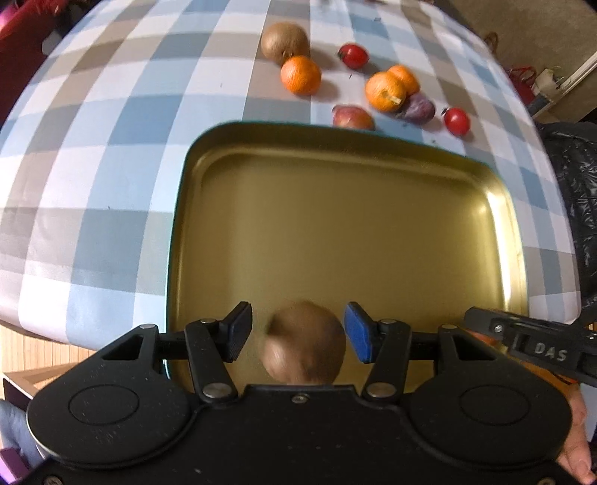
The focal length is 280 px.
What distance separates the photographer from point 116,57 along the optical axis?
23.0 centimetres

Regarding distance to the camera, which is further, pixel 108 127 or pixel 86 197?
pixel 108 127

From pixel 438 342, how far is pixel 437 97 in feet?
1.127

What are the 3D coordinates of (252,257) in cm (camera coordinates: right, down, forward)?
(-3.5, 1.0, 19.7)

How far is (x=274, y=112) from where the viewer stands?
0.239 meters

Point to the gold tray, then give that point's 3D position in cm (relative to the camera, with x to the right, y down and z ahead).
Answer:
(335, 224), at (2.7, -1.5, 21.7)

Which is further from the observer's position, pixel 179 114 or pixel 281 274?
pixel 179 114

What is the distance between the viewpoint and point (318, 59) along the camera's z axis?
10.85 inches

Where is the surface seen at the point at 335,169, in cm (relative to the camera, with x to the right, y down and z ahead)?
(2.9, -6.2, 22.9)

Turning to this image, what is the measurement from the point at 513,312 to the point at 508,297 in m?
0.017

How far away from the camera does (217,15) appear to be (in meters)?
0.279

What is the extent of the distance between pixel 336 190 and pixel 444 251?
11.5 centimetres

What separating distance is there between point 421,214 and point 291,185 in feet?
0.395

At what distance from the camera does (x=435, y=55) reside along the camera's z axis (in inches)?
13.56

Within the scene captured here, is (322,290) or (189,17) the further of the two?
(189,17)

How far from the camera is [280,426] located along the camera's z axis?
0.049 metres

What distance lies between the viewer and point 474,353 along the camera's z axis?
76 millimetres

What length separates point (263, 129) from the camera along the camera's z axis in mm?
200
